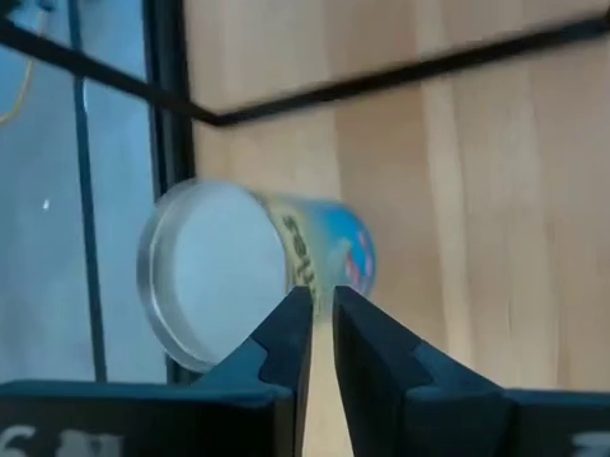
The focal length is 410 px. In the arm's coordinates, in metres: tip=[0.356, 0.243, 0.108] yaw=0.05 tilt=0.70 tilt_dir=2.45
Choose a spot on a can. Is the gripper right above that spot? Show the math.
Can: at (240, 243)
Spot straight below the gripper: (421, 290)
Offset right in the image ≈ -0.039 m
Offset up in the image ≈ 0.019 m
Image right, in the arm's axes = (cos(yaw), sin(yaw)) = (cos(0.05), sin(0.05)) = (0.999, 0.050)
Image up, in the arm's axes = (-sin(yaw), cos(yaw)) = (-0.050, 0.999)
Move = offset right · image right + offset up · image up = -0.039 · (0.999, 0.050) + 0.019 · (-0.050, 0.999) = (-0.040, 0.017) m
New position = tip + move = (0.356, 0.243) + (-0.040, 0.017) = (0.316, 0.260) m
Length of the move = √((-0.040)² + 0.017²) = 0.043 m
Lined up (within 0.02 m)? 0.043 ≥ 0.02, so no
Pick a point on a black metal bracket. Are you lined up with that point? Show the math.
Black metal bracket: at (590, 27)
Spot straight below the gripper: (421, 290)
Offset right in the image ≈ 0.075 m
Offset up in the image ≈ 0.110 m
Image right, in the arm's axes = (cos(yaw), sin(yaw)) = (cos(0.05), sin(0.05)) = (0.999, 0.050)
Image up, in the arm's axes = (-sin(yaw), cos(yaw)) = (-0.050, 0.999)
Move = offset right · image right + offset up · image up = 0.075 · (0.999, 0.050) + 0.110 · (-0.050, 0.999) = (0.069, 0.114) m
New position = tip + move = (0.356, 0.243) + (0.069, 0.114) = (0.425, 0.357) m
Length of the move = √(0.069² + 0.114²) = 0.133 m
Lined up (within 0.02 m)? 0.133 ≥ 0.02, so no
